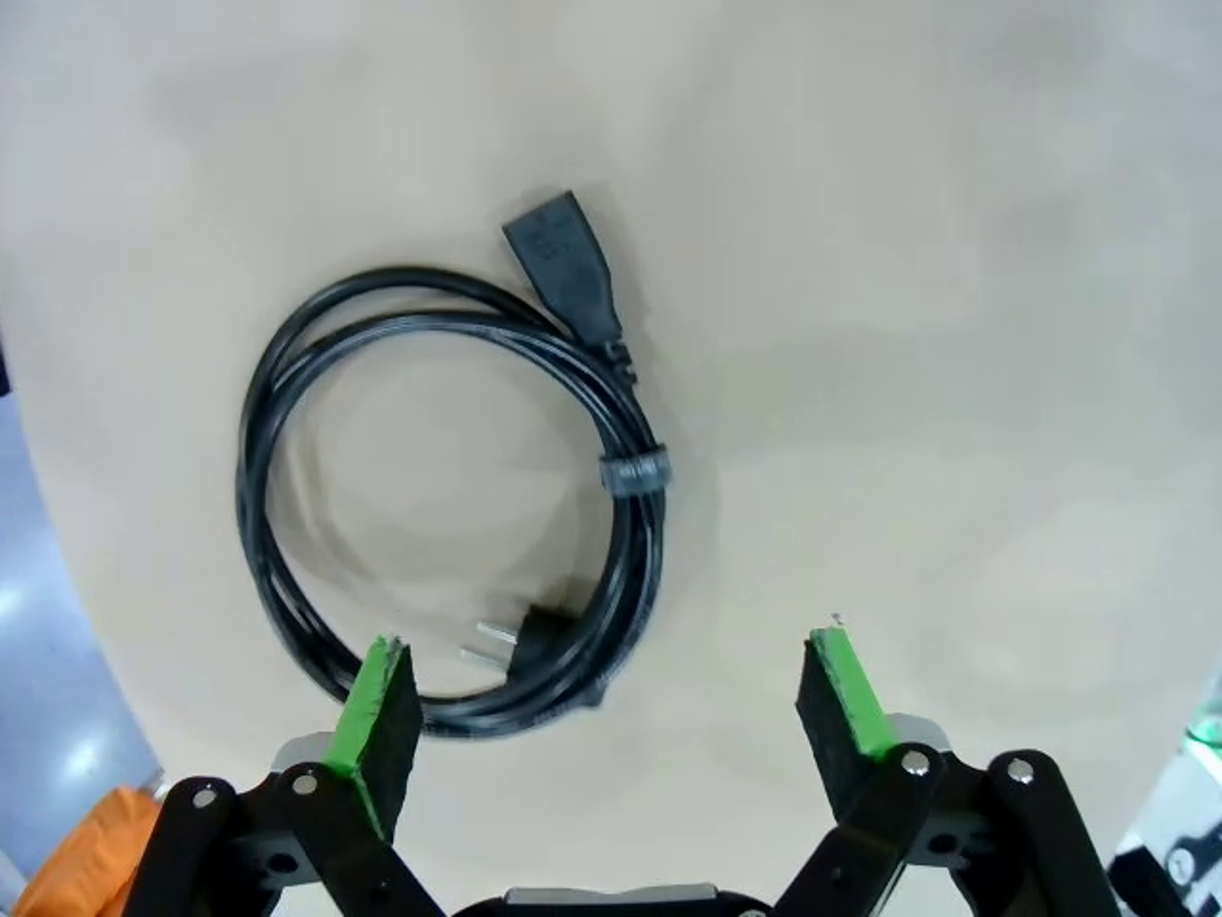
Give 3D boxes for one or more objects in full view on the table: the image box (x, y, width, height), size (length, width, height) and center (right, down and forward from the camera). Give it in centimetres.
1. coiled black power cord: [237, 193, 433, 546], [15.4, 15.2, 3.8], [-5.9, 1.7, 21.5] cm

